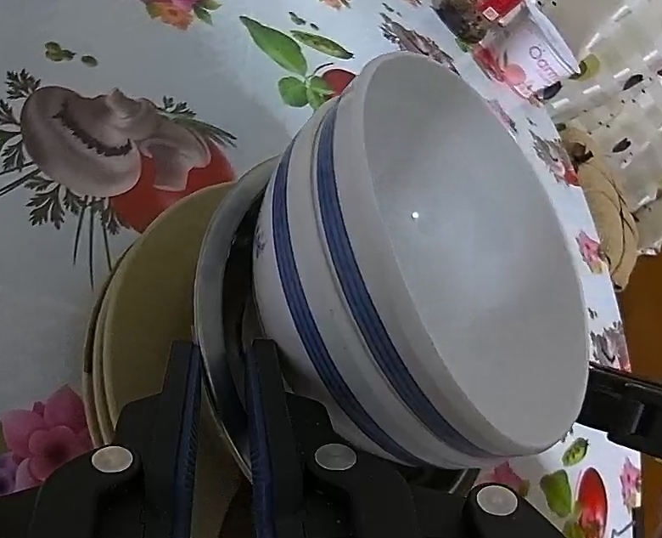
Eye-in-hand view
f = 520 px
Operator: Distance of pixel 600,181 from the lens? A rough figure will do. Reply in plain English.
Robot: Maybe 805 mm.
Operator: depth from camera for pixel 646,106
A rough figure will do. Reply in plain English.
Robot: Looks like 867 mm.
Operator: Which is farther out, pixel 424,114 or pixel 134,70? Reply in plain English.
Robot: Pixel 134,70 is further away.
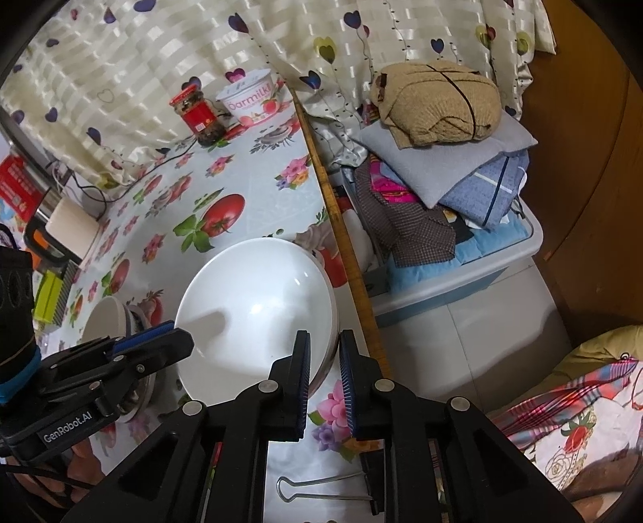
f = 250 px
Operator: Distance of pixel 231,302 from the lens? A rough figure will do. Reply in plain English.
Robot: Maybe 169 mm.
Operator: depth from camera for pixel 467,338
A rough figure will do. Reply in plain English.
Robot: Looks like 716 mm.
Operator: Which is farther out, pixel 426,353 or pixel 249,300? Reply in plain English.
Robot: Pixel 426,353 is further away.
